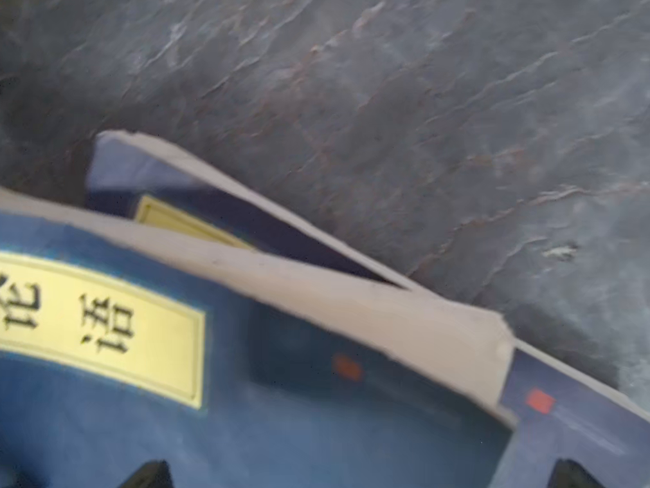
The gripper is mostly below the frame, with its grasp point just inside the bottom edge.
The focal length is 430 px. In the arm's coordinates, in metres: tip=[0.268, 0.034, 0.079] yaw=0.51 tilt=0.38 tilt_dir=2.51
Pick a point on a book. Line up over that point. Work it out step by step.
Book: pixel (152, 183)
Spot straight below the gripper: (366, 430)
Offset right in the image ~ -0.064 m
Offset up in the image ~ 0.061 m
Image right, in the arm's axes = (cos(yaw), sin(yaw)) = (cos(0.51), sin(0.51)) = (0.873, 0.488)
Image up, in the arm's axes = (-sin(yaw), cos(yaw)) = (-0.488, 0.873)
Move = offset right * image right + offset up * image up = -0.064 * (0.873, 0.488) + 0.061 * (-0.488, 0.873) = (-0.086, 0.022) m
New position = tip + move = (0.268, 0.034) + (-0.086, 0.022) = (0.182, 0.056) m
Length of the move = sqrt((-0.086)**2 + 0.022**2) = 0.089 m
Lined up before the move (within 0.02 m)? 0.089 >= 0.02, so no
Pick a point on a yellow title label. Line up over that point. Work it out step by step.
Yellow title label: pixel (24, 304)
Spot straight below the gripper: (366, 430)
Offset right in the image ~ -0.094 m
Offset up in the image ~ 0.030 m
Image right, in the arm's axes = (cos(yaw), sin(yaw)) = (cos(0.51), sin(0.51)) = (0.873, 0.488)
Image up, in the arm's axes = (-sin(yaw), cos(yaw)) = (-0.488, 0.873)
Move = offset right * image right + offset up * image up = -0.094 * (0.873, 0.488) + 0.030 * (-0.488, 0.873) = (-0.097, -0.020) m
New position = tip + move = (0.268, 0.034) + (-0.097, -0.020) = (0.171, 0.014) m
Length of the move = sqrt((-0.097)**2 + (-0.020)**2) = 0.099 m
Lined up before the move (within 0.02 m)? 0.099 >= 0.02, so no
